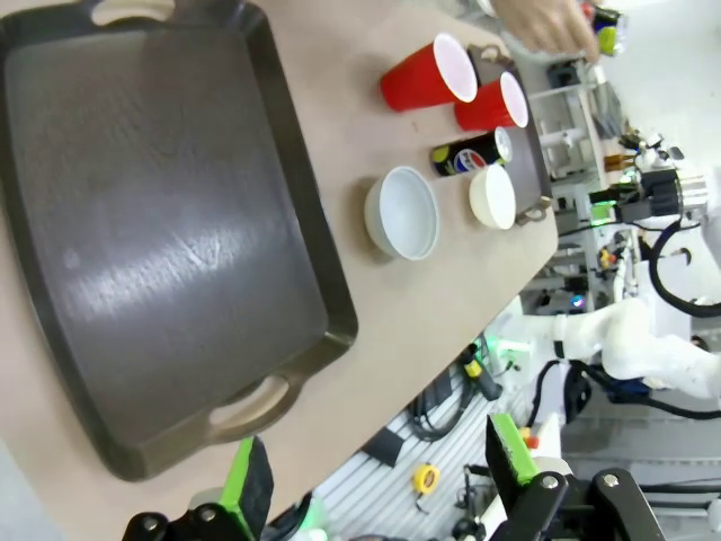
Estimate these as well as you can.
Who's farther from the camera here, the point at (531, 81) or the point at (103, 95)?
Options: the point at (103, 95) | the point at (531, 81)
the point at (531, 81)

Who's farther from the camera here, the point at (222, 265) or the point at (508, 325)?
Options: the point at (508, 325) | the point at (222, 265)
the point at (508, 325)

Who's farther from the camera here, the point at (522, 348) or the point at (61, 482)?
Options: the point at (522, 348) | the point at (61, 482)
the point at (522, 348)

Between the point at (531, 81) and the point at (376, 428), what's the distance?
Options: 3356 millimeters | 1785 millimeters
3356 millimeters

